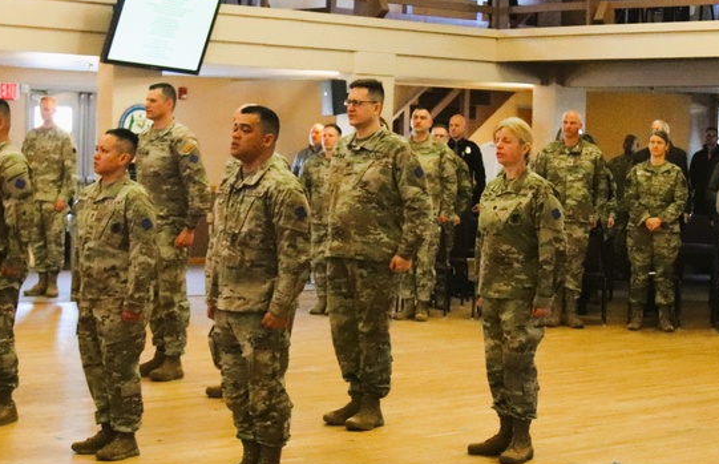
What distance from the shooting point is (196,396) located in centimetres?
749

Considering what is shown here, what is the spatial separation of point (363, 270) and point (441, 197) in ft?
16.0

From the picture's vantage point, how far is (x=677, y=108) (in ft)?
58.7

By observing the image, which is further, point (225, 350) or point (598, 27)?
point (598, 27)

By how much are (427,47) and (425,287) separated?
3.53m

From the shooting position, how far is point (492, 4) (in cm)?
1516

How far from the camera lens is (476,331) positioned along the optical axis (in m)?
10.8

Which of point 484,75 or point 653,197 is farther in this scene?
point 484,75

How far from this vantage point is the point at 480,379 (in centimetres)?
847

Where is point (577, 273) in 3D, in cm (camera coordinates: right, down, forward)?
(175, 33, 1115)

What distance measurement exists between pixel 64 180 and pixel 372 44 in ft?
12.1

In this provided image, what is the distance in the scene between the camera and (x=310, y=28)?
1334cm

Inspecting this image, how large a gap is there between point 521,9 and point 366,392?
345 inches

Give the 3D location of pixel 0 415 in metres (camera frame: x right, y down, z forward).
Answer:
(-1.75, 0.89, 6.54)

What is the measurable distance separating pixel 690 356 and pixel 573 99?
5.90 meters

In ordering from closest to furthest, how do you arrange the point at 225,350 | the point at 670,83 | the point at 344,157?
the point at 225,350 → the point at 344,157 → the point at 670,83

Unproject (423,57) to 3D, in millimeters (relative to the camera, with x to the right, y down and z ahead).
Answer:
(658, -1807, 14207)

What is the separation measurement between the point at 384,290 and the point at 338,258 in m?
0.28

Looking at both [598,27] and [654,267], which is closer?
[654,267]

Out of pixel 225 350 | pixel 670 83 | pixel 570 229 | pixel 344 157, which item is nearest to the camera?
pixel 225 350

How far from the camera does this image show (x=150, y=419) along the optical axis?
683 centimetres

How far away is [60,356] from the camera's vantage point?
8764mm

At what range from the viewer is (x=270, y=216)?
17.8 ft
